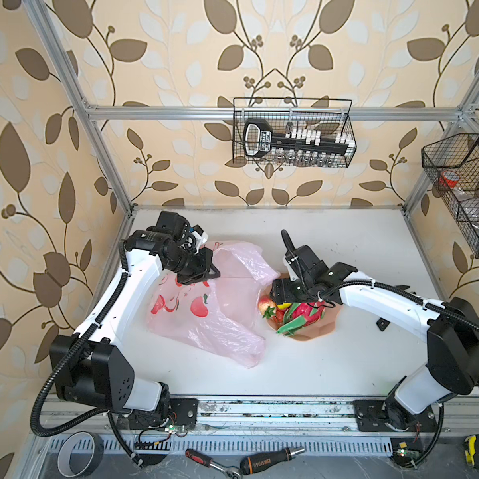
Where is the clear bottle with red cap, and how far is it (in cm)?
(475, 208), 80.2 cm
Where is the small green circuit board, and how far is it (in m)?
(403, 448), 0.722 m
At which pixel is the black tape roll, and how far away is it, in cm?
(65, 450), 67.7 cm
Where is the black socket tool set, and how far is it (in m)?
(295, 145), 0.857 m
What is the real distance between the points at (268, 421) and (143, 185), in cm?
93.9
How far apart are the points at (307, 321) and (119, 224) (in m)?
0.87
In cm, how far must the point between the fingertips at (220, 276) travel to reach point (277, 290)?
15.6
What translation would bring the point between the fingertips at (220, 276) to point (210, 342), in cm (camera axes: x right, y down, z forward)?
-2.2, 16.4, -2.9
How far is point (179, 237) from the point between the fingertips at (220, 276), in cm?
17.6
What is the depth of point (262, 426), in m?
0.75
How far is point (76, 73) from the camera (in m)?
0.86
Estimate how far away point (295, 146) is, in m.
0.86
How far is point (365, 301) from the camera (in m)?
0.56
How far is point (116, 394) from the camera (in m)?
0.43
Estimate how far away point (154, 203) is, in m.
1.26
